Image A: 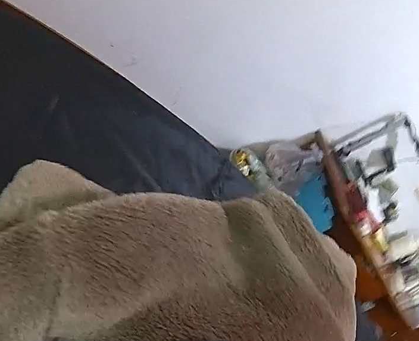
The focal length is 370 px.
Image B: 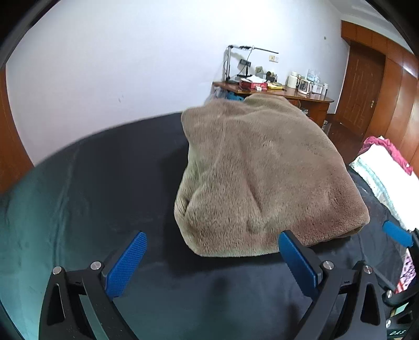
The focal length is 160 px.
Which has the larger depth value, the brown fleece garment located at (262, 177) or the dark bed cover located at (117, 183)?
dark bed cover

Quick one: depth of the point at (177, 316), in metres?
0.13

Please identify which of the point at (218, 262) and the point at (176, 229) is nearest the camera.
point at (218, 262)

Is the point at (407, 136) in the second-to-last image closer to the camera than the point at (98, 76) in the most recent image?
no

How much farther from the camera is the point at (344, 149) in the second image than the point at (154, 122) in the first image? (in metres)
1.70

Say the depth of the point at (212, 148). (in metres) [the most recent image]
0.20

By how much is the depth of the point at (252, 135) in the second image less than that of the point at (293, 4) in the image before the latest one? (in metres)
1.11

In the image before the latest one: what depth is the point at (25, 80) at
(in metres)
0.20

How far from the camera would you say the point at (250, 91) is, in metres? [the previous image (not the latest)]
1.61

